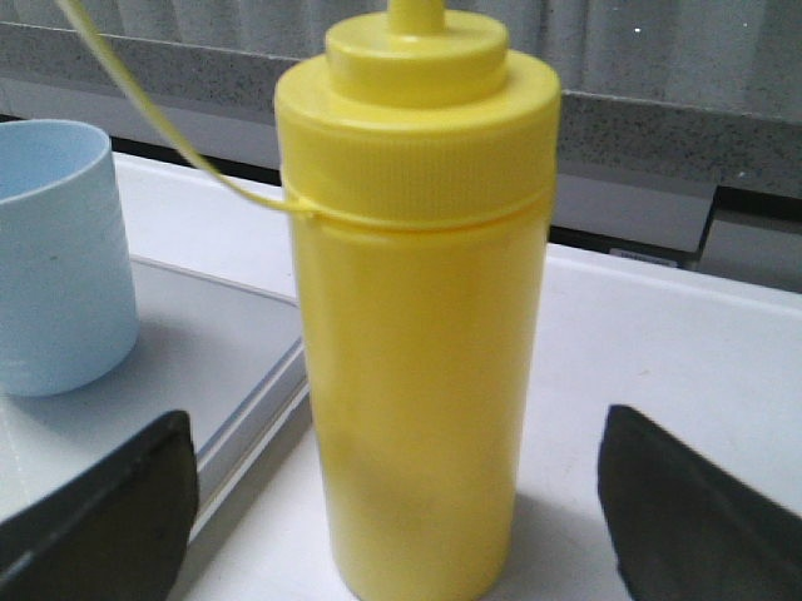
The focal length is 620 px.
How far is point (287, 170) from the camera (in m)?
0.130
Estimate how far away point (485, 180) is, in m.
0.115
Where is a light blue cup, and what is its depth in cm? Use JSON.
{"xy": [68, 306], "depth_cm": 21.2}
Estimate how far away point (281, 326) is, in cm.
27.0
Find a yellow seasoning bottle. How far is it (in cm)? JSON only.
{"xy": [419, 130], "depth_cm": 10.9}
